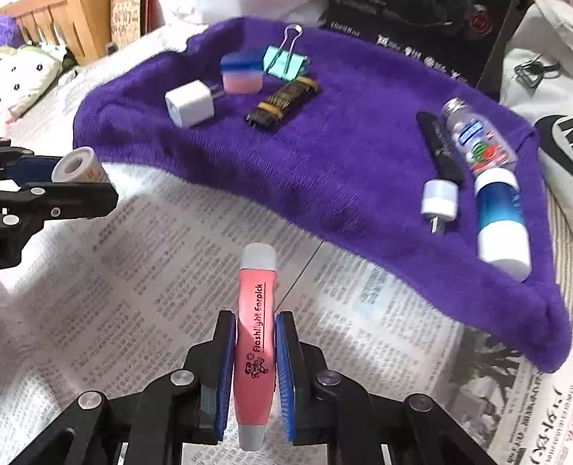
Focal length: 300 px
**Question:** Give an estimate of the distance between the spot at pixel (x=422, y=89) and the pink flashlight earpick at (x=255, y=327). (in mm)
**Answer:** 270

**Question:** Quick one: depth of the spot at pixel (x=422, y=89)? (in mm)
**Answer:** 251

**Question:** Estimate the real-world distance between the spot at pixel (x=212, y=12) and the spot at pixel (x=49, y=152). (in mm)
**Answer:** 276

**Question:** Checking: how far is the spot at pixel (x=218, y=423) from my camera right now? (in mm)
**Answer:** 65

**Question:** Would you say the spot at pixel (x=49, y=152) lies more than 360 mm from where the camera is? Reply YES or NO.
**Answer:** NO

**Question:** How far into the scene is the spot at pixel (x=321, y=124), counting from the camera? (in mm)
**Answer:** 223

**Question:** Estimate how far from the lens the pink flashlight earpick at (x=255, y=327) is. (in mm)
**Answer:** 113

